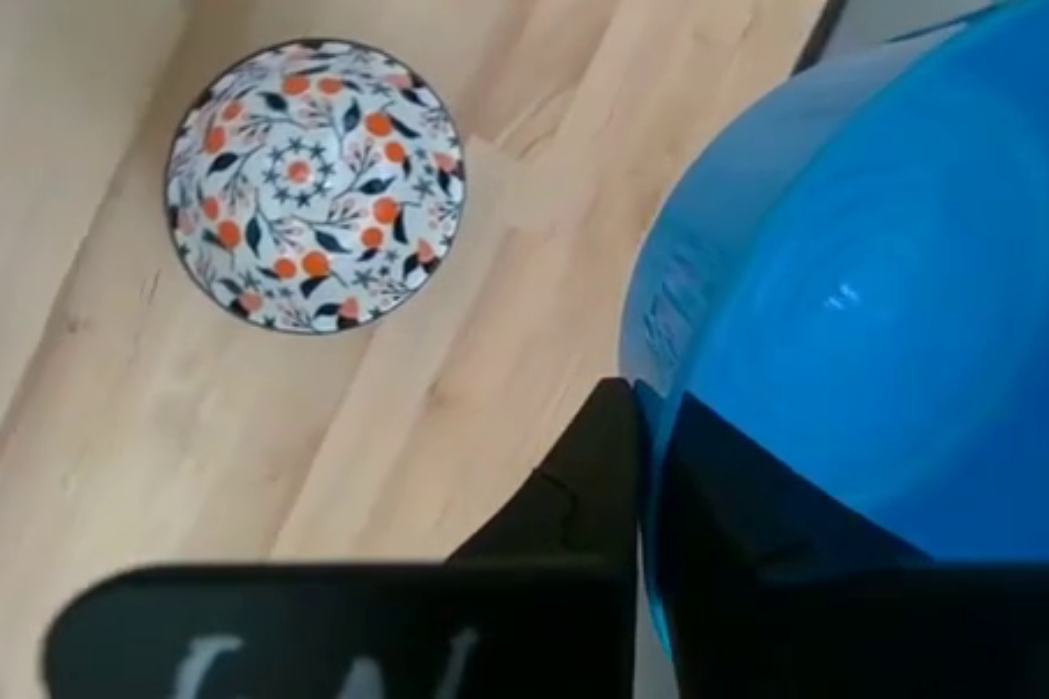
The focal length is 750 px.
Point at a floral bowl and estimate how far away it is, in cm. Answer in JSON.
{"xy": [313, 188], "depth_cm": 34.6}
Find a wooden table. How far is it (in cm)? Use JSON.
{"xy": [17, 5], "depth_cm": 27.3}
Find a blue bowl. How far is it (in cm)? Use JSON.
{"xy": [989, 306], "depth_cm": 14.9}
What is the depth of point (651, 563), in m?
0.088
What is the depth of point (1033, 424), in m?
0.151
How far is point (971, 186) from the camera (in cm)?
13.6
